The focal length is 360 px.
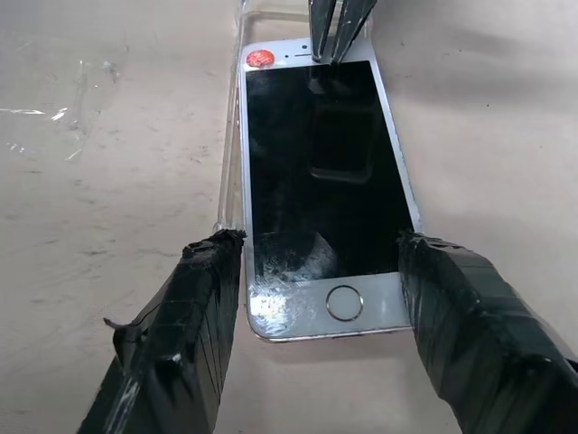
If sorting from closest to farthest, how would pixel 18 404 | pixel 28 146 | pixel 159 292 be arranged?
pixel 159 292
pixel 18 404
pixel 28 146

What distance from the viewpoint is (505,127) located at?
0.140 metres

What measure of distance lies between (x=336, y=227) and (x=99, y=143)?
0.308 feet

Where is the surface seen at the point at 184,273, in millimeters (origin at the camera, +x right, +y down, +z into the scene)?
(-20, 11, 72)

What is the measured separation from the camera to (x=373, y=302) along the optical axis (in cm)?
9.8

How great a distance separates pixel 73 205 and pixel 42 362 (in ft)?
0.167

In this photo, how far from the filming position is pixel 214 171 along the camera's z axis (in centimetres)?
12.9

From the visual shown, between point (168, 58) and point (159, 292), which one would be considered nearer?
point (159, 292)

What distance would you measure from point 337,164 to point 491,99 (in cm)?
7.8

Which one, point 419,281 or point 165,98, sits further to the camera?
point 165,98

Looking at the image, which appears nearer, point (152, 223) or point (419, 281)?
point (419, 281)

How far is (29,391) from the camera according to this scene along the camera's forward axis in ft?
0.330

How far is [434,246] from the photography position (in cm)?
8.2

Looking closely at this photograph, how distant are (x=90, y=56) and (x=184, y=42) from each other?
39 mm

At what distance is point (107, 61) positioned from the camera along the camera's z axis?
0.482 ft

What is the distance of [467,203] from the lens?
125 mm

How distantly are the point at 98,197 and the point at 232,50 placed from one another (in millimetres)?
82

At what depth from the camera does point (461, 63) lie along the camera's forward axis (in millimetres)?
152

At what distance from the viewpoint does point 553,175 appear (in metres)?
0.133

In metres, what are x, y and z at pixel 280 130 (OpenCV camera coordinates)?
(-0.002, -0.031, 0.129)

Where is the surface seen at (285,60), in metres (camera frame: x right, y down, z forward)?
(0.000, -0.063, 0.143)

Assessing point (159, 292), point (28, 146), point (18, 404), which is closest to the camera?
point (159, 292)

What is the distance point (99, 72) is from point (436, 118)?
138 mm
